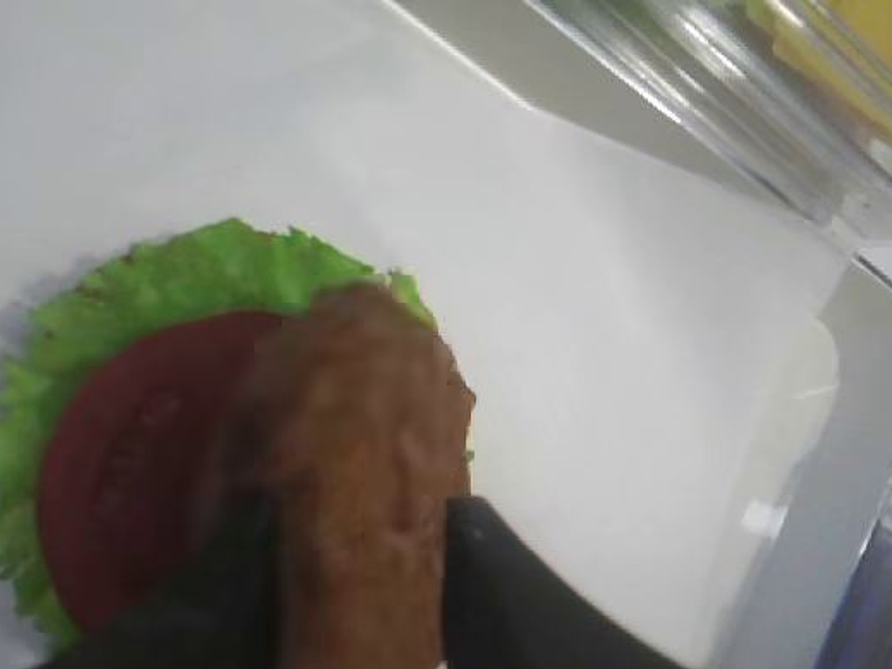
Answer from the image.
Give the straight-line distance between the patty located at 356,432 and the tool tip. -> 2.7 cm
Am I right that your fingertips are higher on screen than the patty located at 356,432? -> no
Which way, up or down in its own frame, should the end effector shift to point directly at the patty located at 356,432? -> up
